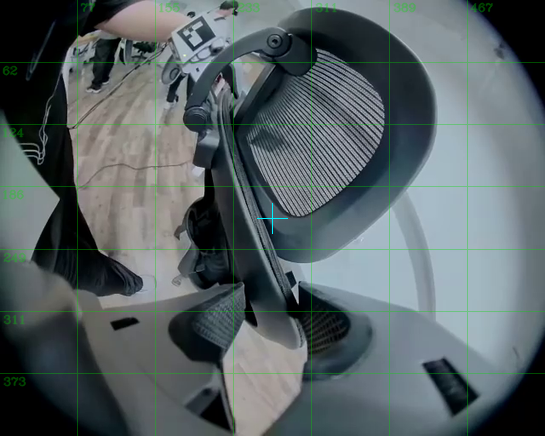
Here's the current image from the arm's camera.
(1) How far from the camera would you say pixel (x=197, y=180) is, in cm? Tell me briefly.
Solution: Somewhere near 110.6 centimetres.
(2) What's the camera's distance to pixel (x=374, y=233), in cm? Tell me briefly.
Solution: 102.1 centimetres.
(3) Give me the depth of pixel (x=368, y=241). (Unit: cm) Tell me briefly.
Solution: The depth is 104.8 centimetres.
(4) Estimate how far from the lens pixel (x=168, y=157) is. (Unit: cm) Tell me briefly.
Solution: Looks like 94.9 centimetres.
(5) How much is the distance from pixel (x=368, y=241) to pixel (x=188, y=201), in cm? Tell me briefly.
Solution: Roughly 165.7 centimetres.
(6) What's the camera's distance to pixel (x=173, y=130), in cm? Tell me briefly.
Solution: Its depth is about 107.4 centimetres.
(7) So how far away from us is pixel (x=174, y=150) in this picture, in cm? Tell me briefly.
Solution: Its depth is about 101.8 centimetres.
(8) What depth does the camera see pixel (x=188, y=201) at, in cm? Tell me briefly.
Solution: Depth: 96.6 centimetres.
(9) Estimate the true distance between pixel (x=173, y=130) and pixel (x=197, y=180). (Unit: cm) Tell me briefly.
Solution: Somewhere around 75.0 centimetres.
